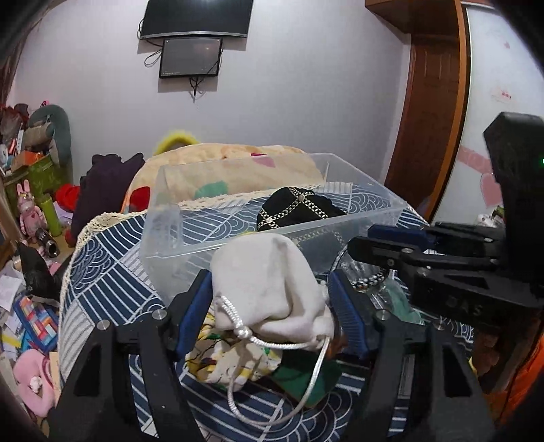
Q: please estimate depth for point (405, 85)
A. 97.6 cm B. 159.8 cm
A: B
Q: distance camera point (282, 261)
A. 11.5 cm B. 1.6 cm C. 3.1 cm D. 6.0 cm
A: A
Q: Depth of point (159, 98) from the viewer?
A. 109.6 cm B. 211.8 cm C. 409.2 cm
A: A
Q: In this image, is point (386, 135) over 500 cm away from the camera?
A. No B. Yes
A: A
